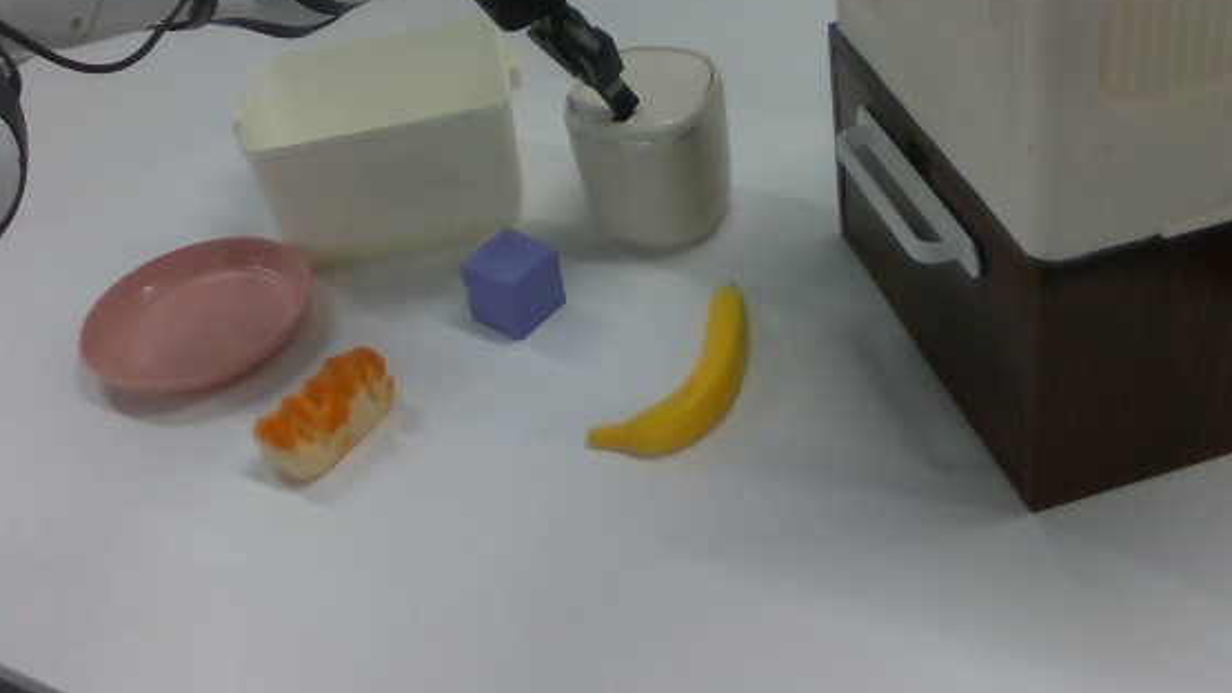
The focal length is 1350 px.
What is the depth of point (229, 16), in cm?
93.2
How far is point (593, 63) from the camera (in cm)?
104.5
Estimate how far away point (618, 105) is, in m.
1.123
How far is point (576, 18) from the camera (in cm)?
104.9
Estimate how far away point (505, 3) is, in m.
1.034
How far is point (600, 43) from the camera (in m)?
1.042
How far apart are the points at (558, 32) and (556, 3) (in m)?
0.023
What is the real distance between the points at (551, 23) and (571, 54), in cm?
3.9
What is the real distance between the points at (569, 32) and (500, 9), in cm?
5.6
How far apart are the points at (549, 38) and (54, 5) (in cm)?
44.7
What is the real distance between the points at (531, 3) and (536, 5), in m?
0.004
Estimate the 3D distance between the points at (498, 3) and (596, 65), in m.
0.089
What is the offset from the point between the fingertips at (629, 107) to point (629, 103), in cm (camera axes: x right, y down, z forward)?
0.0, -0.3, -1.6
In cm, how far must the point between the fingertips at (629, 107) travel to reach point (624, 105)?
1.9
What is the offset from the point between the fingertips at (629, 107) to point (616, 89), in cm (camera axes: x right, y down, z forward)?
-1.1, -1.4, -2.3
